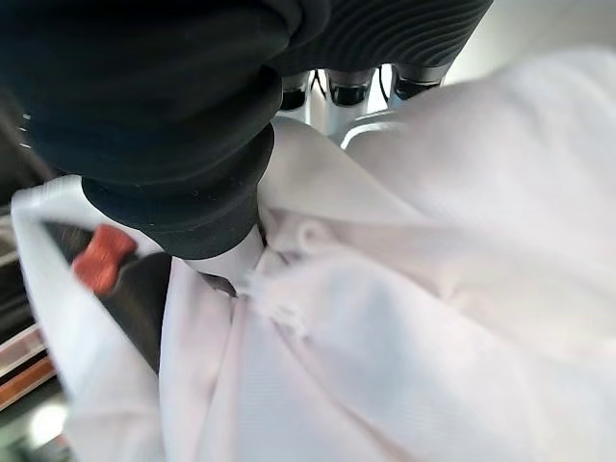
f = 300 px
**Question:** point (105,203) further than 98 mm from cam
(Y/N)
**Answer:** N

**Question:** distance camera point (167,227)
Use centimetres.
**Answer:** 6.3 cm

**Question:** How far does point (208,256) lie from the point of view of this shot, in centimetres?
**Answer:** 7.6 cm

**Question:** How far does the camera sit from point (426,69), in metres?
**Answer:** 0.093 m

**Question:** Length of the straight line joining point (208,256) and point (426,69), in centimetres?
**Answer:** 8.6 cm

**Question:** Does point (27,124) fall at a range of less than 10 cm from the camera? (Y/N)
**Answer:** Y

